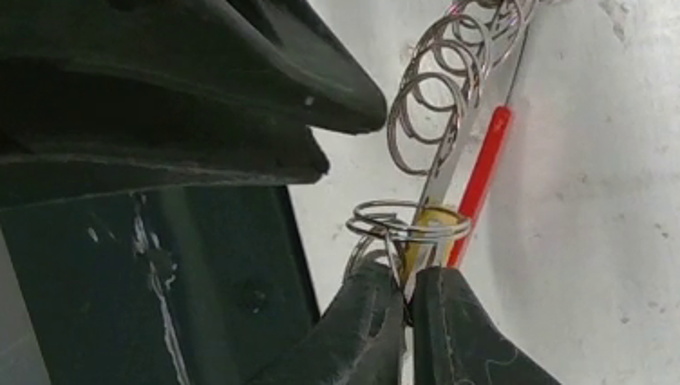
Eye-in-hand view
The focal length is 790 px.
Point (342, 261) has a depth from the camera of 11.7in.
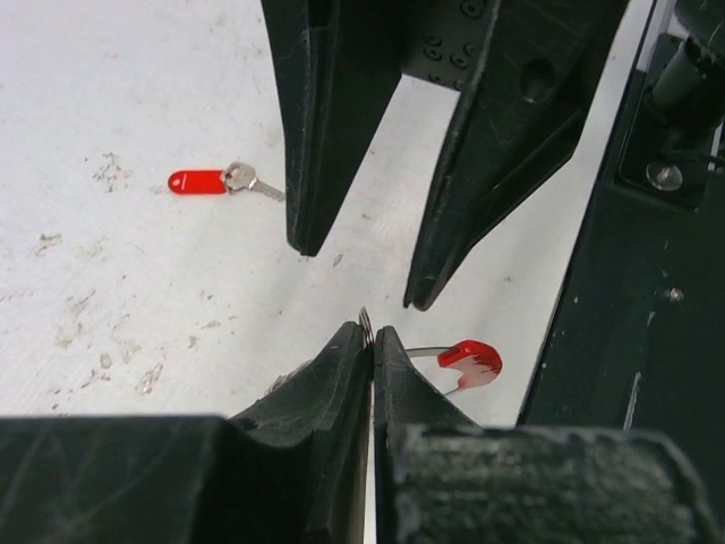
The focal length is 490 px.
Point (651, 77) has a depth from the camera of 17.3in.
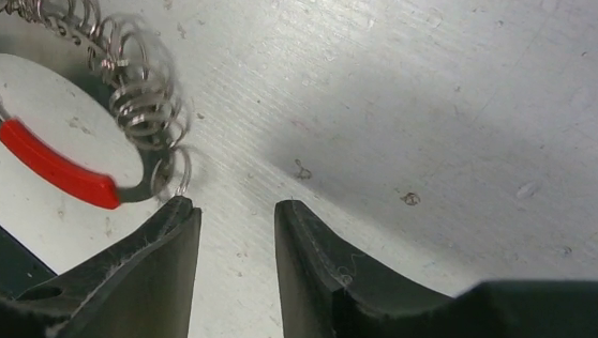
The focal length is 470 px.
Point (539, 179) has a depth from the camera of 5.3in.
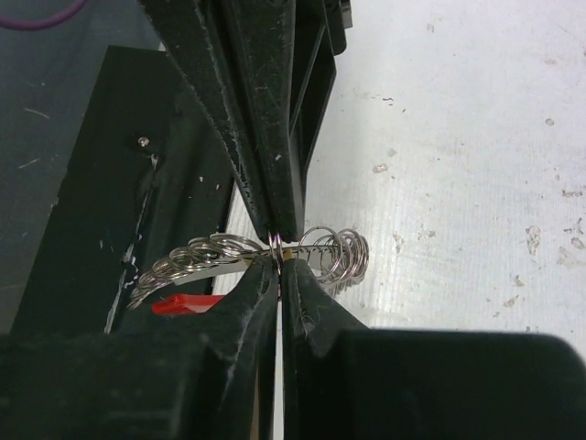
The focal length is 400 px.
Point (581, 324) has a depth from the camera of 10.9in.
